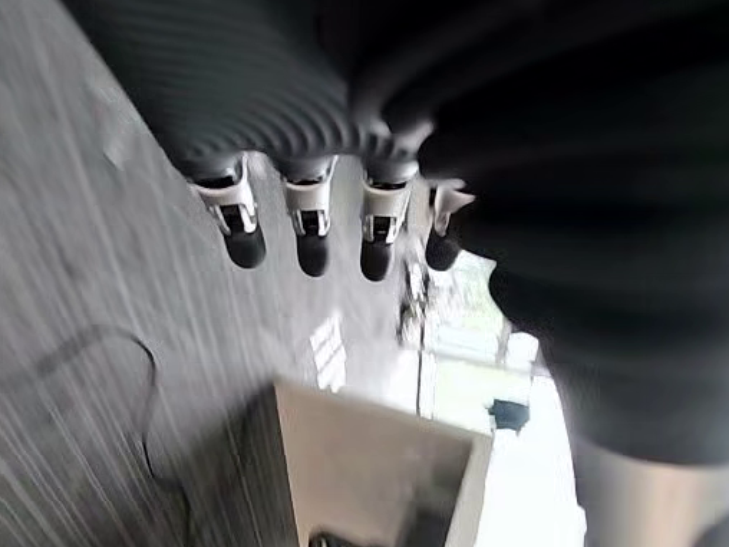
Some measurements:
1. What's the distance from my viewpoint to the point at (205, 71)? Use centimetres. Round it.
Estimated at 8 centimetres.
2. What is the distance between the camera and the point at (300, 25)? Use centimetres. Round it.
I'd say 7 centimetres.
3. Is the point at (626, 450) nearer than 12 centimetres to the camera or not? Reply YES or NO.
YES
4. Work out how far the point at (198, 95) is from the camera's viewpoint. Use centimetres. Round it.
Somewhere near 9 centimetres.
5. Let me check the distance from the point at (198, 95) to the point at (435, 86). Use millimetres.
Just about 47 millimetres.
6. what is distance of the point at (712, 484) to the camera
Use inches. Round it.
That's 3 inches.
